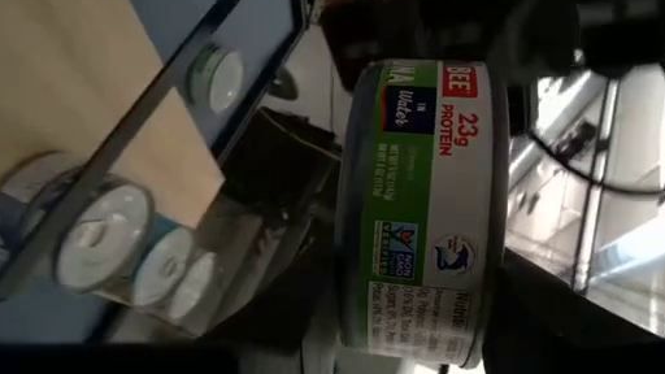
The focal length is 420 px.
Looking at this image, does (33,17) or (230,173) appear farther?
(230,173)

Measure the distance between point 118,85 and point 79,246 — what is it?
0.447 feet

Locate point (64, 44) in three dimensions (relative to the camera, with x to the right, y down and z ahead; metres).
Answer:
(-0.177, -0.094, 0.286)

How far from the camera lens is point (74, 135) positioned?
0.326m

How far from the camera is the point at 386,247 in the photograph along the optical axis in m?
0.086

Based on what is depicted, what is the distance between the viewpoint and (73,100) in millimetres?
311

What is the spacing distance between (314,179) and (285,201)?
0.234 metres

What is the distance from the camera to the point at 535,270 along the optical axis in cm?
8.0

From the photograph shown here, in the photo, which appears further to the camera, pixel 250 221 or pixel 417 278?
pixel 250 221

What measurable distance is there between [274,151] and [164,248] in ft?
7.149

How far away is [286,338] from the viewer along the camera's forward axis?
0.194 feet

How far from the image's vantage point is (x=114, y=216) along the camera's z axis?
303 millimetres

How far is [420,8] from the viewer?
21.4 cm

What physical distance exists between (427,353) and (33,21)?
29.4 centimetres

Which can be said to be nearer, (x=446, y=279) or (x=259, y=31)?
(x=446, y=279)

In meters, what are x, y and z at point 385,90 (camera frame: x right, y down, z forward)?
(0.011, -0.021, 0.091)

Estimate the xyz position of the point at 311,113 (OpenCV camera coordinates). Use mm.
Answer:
(-184, -649, 3754)

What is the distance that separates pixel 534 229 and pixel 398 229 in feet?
15.962

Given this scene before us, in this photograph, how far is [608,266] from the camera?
270.2cm

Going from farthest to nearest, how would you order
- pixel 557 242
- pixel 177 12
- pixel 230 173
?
pixel 557 242 → pixel 230 173 → pixel 177 12

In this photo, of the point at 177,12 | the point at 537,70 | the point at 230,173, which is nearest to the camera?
the point at 537,70

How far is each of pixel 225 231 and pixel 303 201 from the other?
2.121ft

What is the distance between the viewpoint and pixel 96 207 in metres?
0.280
